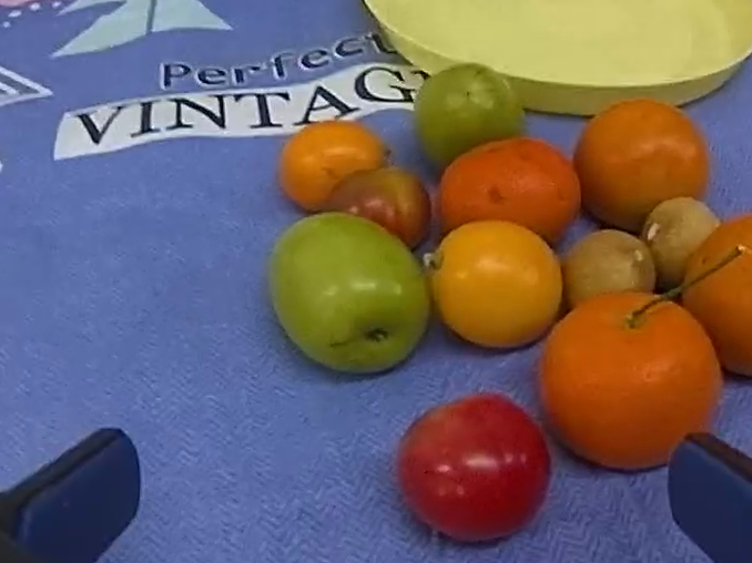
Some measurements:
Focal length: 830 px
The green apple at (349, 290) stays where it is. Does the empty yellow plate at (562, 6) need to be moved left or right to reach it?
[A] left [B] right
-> [A] left
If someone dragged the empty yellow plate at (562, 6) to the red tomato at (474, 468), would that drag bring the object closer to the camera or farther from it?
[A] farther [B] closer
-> [B] closer
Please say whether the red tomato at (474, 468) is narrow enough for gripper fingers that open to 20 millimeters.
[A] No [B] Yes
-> [A] No
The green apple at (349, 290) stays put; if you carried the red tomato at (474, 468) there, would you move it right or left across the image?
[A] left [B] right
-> [A] left
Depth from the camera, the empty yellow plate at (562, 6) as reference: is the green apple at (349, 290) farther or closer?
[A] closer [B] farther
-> [A] closer
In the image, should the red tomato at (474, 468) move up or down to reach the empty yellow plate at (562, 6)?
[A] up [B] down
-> [A] up
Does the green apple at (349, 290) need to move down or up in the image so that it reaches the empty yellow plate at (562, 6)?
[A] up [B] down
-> [A] up
